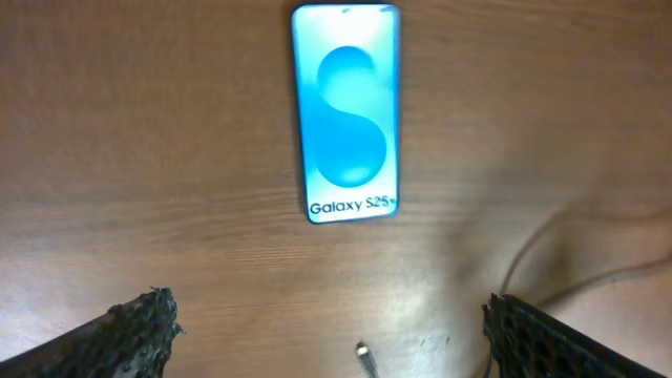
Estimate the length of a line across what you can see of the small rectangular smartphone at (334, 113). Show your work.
Real size ≈ 7.5 cm
Edge pixels: (299, 113), (398, 113)
Apparent size = 398 − 299 = 99 px
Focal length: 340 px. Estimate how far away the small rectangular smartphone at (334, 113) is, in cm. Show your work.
Distance from the camera = focal length × real size ÷ apparent size = 340 × 7.5 ÷ 99 = 25.8 cm
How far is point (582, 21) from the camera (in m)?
0.280
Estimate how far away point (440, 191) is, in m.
0.294
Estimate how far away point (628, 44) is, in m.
0.293
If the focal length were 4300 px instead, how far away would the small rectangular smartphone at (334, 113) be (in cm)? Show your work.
Distance from the camera = focal length × real size ÷ apparent size = 4300 × 7.5 ÷ 99 = 325.8 cm
